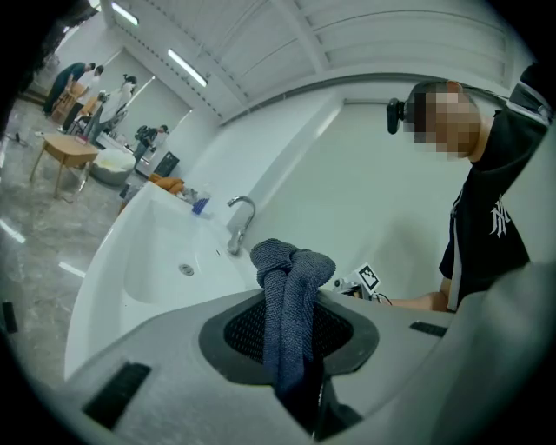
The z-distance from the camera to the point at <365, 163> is 73.4 cm.
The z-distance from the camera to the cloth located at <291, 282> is 8.2 cm.
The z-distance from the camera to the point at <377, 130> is 78.7 cm.
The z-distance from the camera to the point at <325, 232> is 68.6 cm.
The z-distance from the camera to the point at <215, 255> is 54.4 cm.
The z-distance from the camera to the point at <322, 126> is 106.7 cm.
